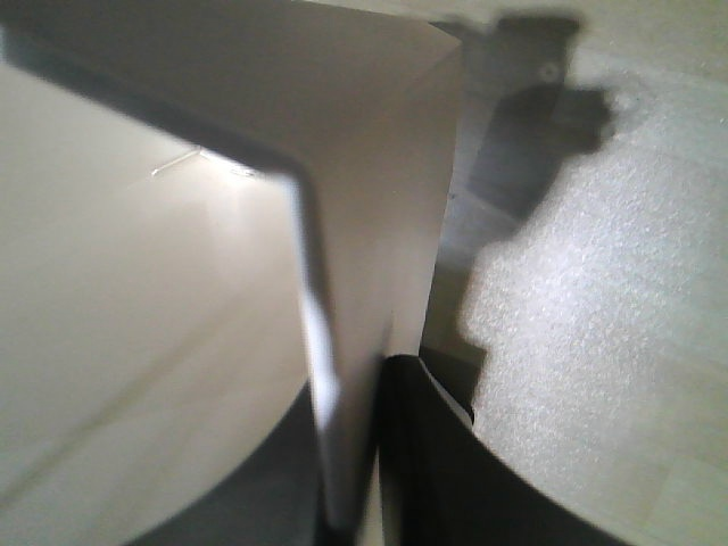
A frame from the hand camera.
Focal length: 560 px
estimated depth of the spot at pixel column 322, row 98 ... 8 cm
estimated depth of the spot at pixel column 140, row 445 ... 25 cm
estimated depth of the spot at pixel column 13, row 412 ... 23 cm
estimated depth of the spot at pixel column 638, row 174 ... 69 cm
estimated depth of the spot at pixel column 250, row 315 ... 38 cm
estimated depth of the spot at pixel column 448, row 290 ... 67 cm
